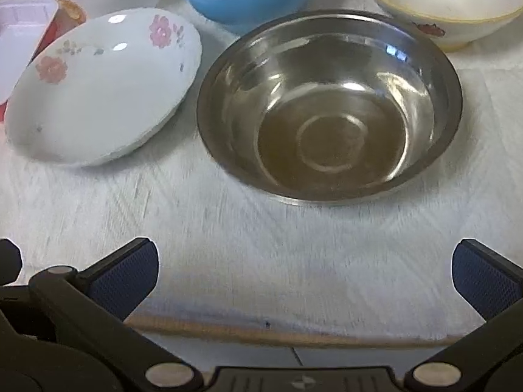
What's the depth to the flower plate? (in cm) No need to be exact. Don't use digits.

thirty-nine centimetres

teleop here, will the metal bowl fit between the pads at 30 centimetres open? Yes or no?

yes

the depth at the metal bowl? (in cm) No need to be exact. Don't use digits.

thirty-five centimetres

